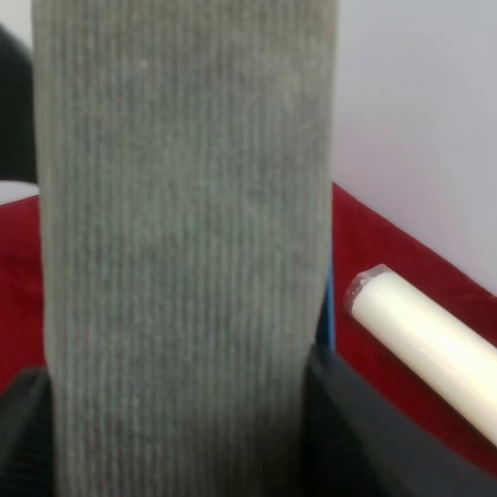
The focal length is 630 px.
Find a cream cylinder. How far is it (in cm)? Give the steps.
Location: (483, 383)
Endpoints: (425, 381), (471, 330)
Apparent size = sqrt((471 - 425)^2 + (381 - 330)^2) = 69 px
Physical size ≈ 5.0 cm
Depth = focal length * physical size / apparent size = 630 * 5.0 / 69 = 45.7 cm
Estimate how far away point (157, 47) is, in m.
0.100
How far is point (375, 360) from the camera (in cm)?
48.2
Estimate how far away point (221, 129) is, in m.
0.103
